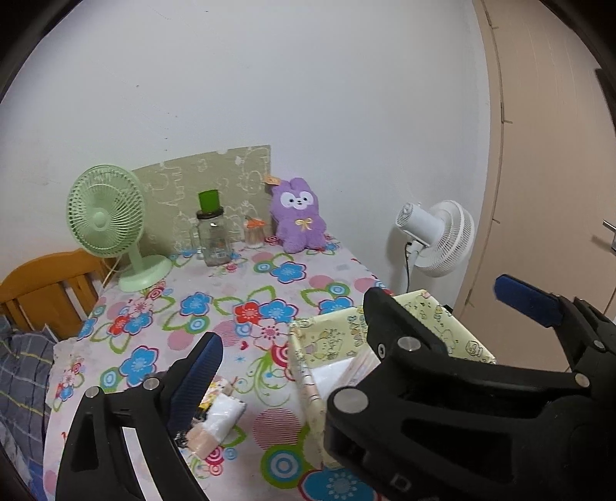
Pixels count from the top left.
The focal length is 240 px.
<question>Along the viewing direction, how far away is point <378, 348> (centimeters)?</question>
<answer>8.3</answer>
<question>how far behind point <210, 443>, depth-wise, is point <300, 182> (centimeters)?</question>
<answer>46.2</answer>
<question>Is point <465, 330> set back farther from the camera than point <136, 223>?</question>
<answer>no</answer>
